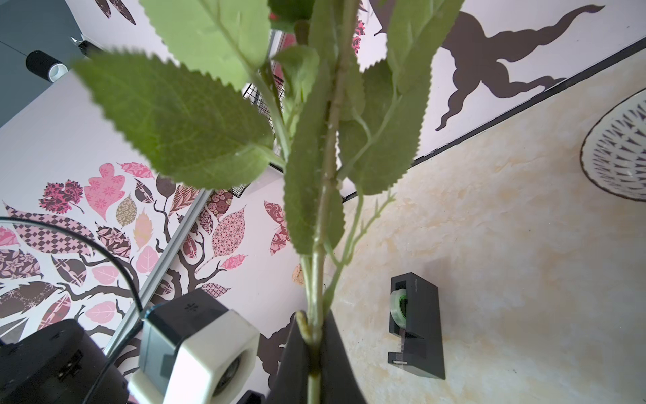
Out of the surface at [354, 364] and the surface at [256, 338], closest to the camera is the surface at [256, 338].
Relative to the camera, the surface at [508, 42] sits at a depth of thirty-six centimetres.
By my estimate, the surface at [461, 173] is forty-four centimetres from the camera.
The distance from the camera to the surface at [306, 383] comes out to six centimetres.
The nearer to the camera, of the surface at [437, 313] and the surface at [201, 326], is the surface at [201, 326].
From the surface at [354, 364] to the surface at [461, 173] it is forty-one centimetres.
